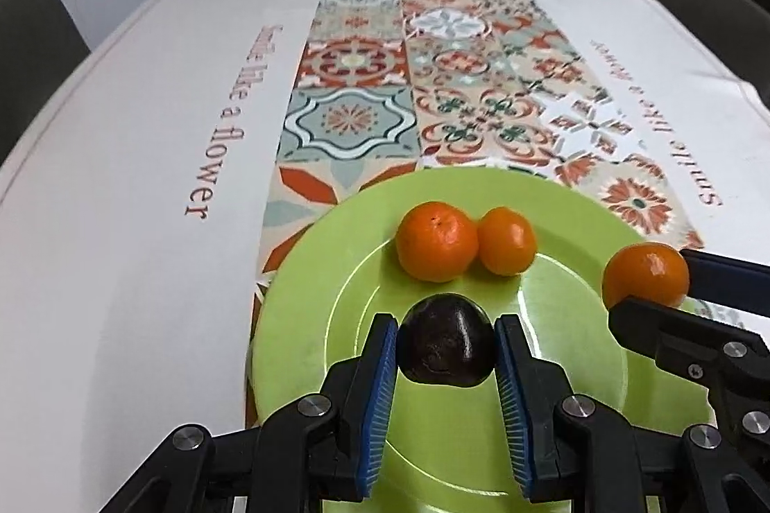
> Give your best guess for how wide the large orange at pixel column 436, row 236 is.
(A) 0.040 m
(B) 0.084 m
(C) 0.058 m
A
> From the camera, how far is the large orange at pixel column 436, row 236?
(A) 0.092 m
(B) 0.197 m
B
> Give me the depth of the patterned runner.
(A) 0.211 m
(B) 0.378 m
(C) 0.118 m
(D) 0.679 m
B
